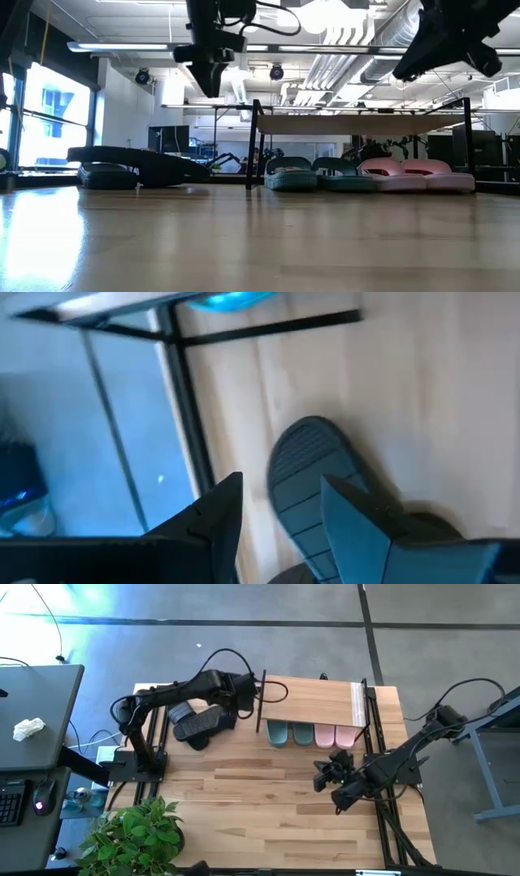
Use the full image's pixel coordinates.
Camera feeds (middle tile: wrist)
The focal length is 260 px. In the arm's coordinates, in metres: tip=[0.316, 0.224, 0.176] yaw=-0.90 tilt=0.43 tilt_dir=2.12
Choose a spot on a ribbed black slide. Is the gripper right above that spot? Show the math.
Ribbed black slide: at (305, 467)
Spot straight below the gripper: (347, 409)
Error right in the picture ≈ -0.030 m
Error up in the picture ≈ -0.053 m
Picture right, in the arm's axes = (cos(yaw), sin(yaw)) = (cos(-0.90), sin(-0.90)) = (0.622, -0.783)
Picture up, in the arm's axes = (-sin(yaw), cos(yaw)) = (0.783, 0.622)
Move = error right * picture right + error up * picture up = -0.030 * (0.622, -0.783) + (-0.053) * (0.783, 0.622) = (-0.060, -0.009) m
New position = tip + move = (0.316, 0.224) + (-0.060, -0.009) = (0.256, 0.215) m
Distance to move = sqrt((-0.060)^2 + (-0.009)^2) = 0.061 m
Lined up (within 0.02 m)? 0.061 >= 0.02, so no
